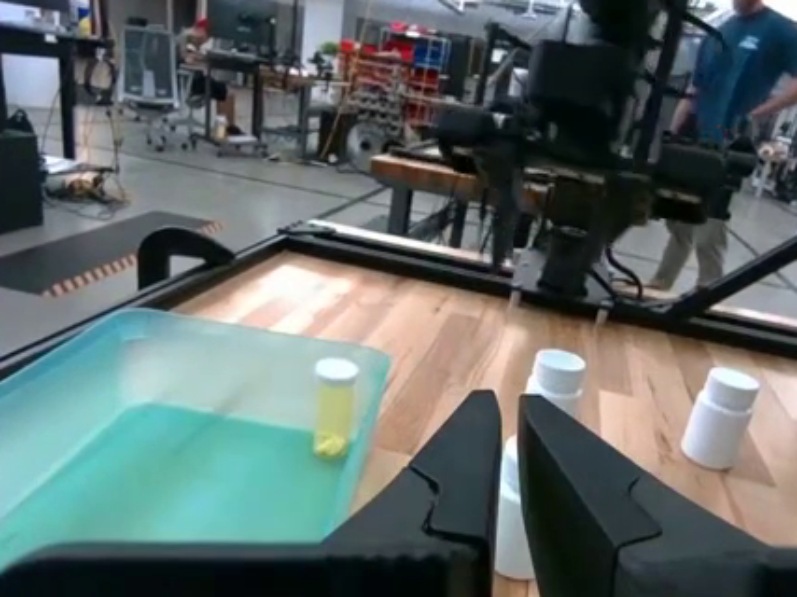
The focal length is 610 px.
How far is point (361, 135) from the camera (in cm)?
537.3
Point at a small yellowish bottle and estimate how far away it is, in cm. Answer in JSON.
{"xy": [335, 370], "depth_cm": 38.2}
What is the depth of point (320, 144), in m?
5.532
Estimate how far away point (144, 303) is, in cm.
54.7
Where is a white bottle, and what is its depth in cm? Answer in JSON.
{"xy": [721, 416], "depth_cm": 45.4}
